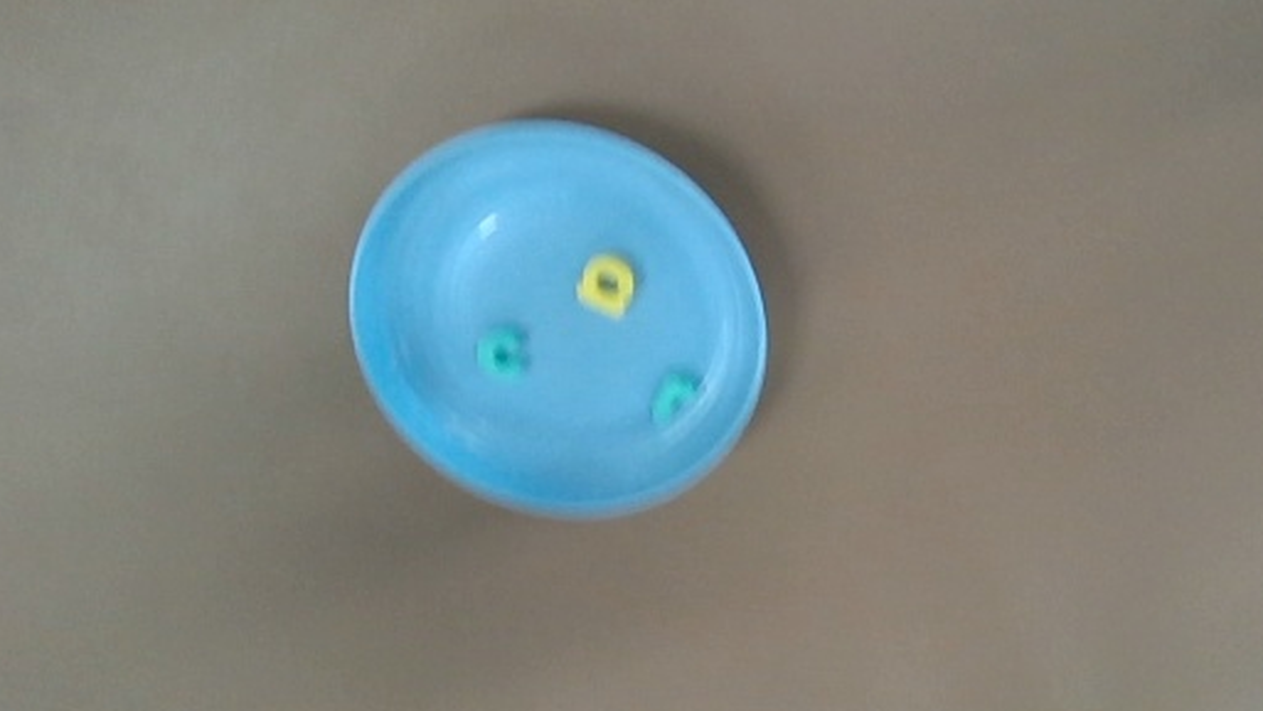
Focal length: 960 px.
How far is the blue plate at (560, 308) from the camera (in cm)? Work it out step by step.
True span ≈ 19.5 cm
Edges: (350, 318), (764, 318)
Apparent span = 764 - 350 = 414 px
Depth = focal length · true span / apparent span = 960 · 19.5 / 414 = 45.2 cm
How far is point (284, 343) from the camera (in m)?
0.48
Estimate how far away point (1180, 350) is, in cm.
48.0
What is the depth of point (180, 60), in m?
0.42
